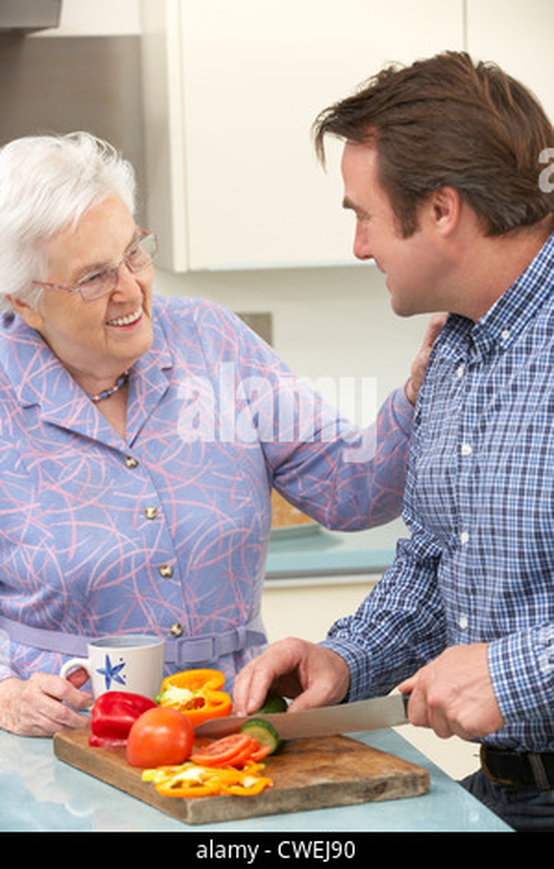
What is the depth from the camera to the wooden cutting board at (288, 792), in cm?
188.0
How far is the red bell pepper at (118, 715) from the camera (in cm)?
199.0
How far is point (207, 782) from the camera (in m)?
1.851
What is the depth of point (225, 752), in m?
1.899
